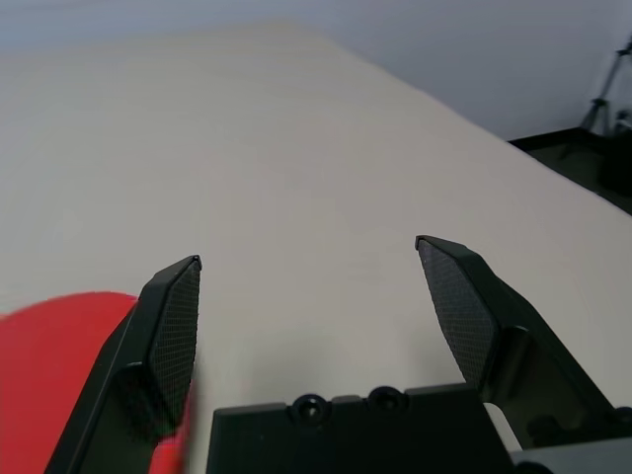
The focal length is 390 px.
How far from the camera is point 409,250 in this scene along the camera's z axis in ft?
0.874
